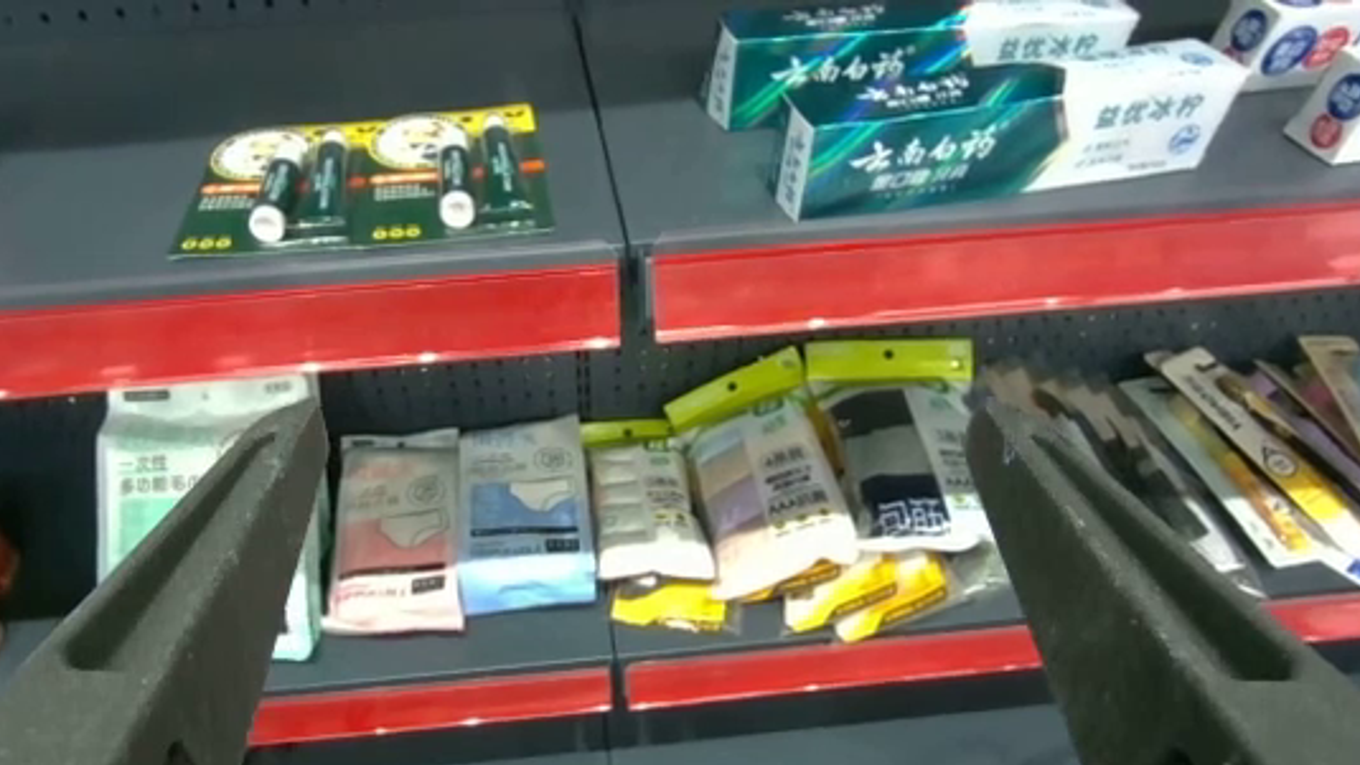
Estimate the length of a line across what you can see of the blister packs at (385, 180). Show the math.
Physical span ≈ 17.9 cm
Edge pixels: (194, 198), (546, 166)
Span in the image = √((546 - 194)² + (198 - 166)²) = 353 px
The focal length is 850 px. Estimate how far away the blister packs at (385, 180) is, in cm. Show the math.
Depth = focal length × physical span / span in the image = 850 × 17.9 / 353 = 43.1 cm
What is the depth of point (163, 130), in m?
0.482
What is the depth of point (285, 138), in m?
0.468
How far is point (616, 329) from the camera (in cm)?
39.2
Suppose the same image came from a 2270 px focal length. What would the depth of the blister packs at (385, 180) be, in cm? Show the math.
Depth = focal length × physical span / span in the image = 2270 × 17.9 / 353 = 115.1 cm
